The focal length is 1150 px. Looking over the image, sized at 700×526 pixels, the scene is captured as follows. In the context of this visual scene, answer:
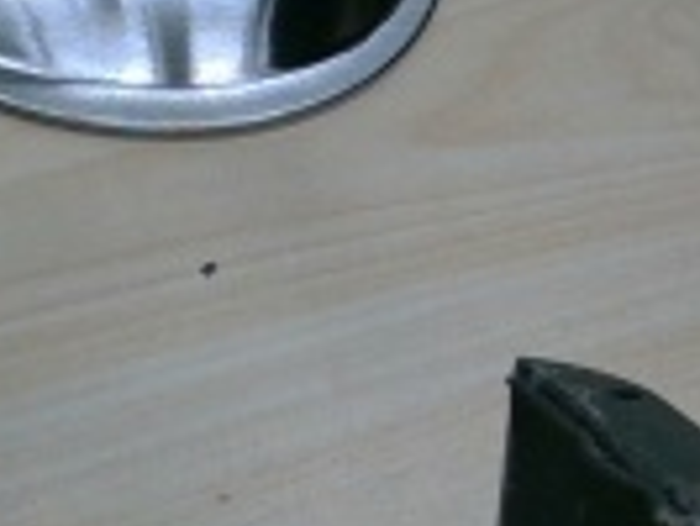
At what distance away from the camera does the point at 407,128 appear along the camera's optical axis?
233mm

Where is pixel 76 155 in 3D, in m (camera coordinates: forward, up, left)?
(0.202, 0.019, 0.049)

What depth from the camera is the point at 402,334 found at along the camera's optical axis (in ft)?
0.662

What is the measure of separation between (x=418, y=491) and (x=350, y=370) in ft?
0.077

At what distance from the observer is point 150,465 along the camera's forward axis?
171mm

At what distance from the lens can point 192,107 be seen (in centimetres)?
21.4

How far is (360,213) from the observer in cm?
21.5

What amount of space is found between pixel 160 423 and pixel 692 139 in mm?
138

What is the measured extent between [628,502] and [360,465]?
0.337ft

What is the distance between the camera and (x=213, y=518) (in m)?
0.169

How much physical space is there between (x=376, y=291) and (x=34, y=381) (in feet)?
0.210

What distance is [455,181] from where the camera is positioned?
22.8 cm

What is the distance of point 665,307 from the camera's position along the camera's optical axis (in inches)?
8.89

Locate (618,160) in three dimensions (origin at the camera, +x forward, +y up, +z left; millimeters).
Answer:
(247, 20, -52)

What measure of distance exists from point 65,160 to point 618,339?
104mm

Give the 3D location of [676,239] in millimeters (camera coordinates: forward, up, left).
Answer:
(238, 4, -62)

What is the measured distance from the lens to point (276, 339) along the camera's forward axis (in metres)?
0.193

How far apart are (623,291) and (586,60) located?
0.062 meters

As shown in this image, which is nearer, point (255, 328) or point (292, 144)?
point (255, 328)
